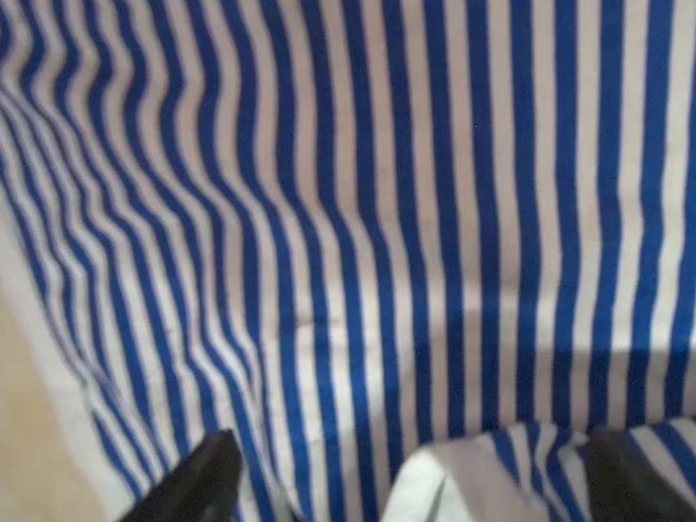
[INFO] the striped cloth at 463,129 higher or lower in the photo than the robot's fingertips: Higher.
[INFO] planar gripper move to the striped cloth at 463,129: Right by 0.6 inches; up by 2.2 inches.
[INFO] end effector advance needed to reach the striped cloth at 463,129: 1.7 inches.
